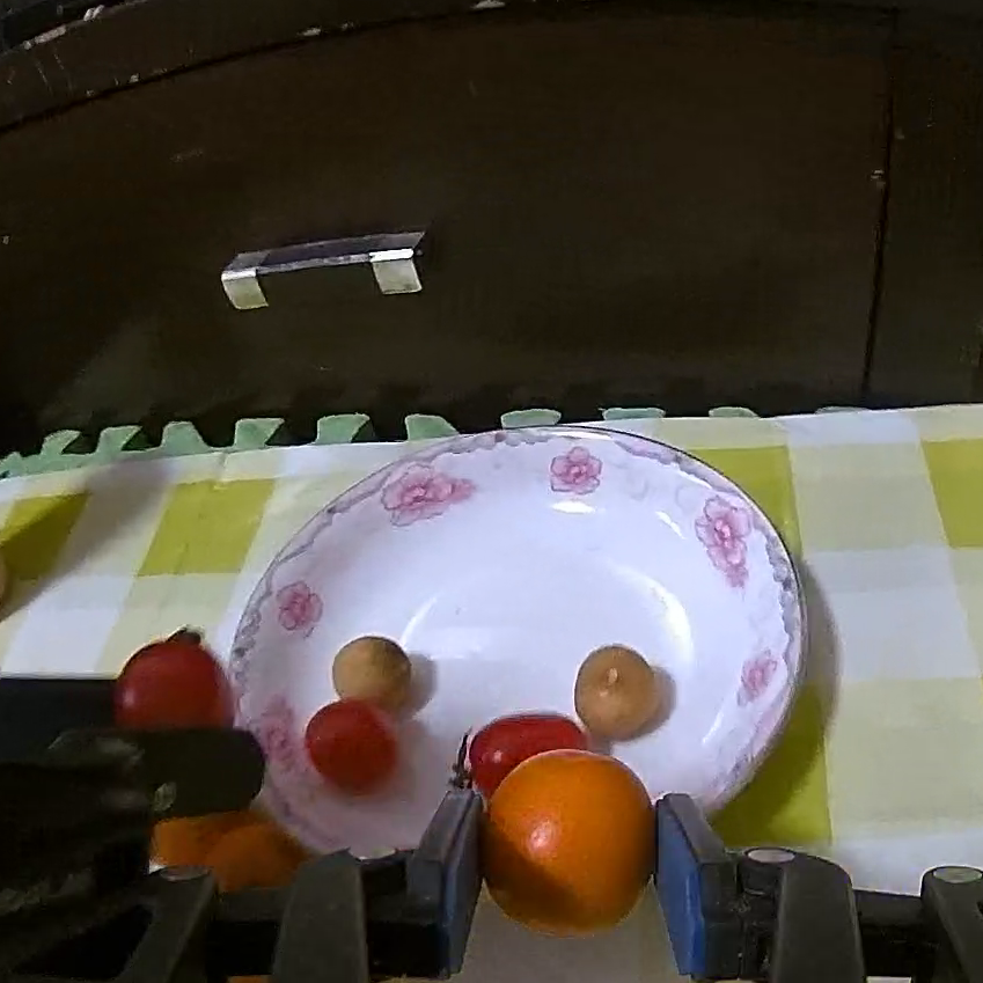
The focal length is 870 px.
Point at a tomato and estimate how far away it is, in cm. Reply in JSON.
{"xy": [347, 736], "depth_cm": 24.9}
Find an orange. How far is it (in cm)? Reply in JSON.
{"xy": [566, 841], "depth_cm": 13.1}
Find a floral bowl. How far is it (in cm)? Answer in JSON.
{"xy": [501, 554], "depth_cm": 31.8}
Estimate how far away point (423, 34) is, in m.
0.261
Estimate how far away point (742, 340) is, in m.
0.344
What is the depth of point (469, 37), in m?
0.260
